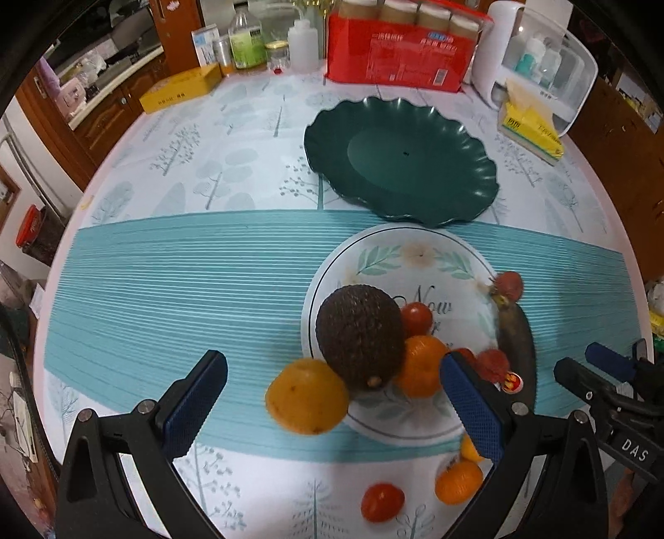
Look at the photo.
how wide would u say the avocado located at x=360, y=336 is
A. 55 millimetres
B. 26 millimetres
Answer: A
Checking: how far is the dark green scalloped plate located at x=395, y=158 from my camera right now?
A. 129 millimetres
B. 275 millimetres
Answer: B
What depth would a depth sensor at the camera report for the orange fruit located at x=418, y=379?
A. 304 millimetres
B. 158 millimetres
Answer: B
